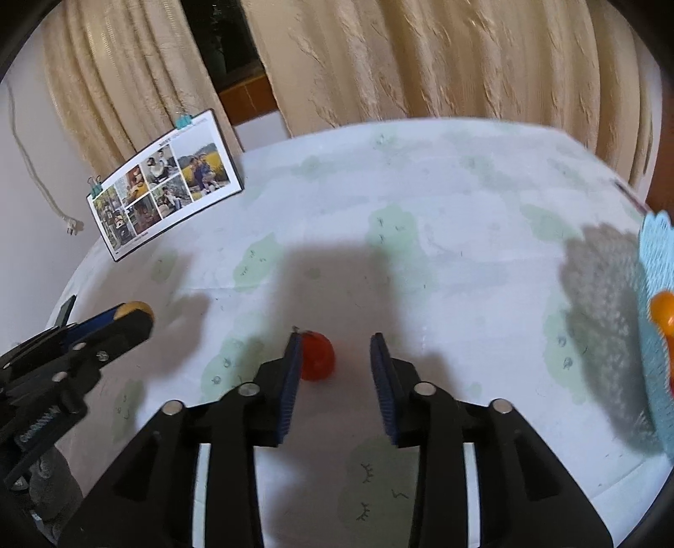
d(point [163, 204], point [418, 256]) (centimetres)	38.7
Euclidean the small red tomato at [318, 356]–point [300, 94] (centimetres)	62.3
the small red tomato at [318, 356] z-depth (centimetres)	13.3
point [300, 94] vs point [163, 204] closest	point [163, 204]
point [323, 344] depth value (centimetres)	13.8
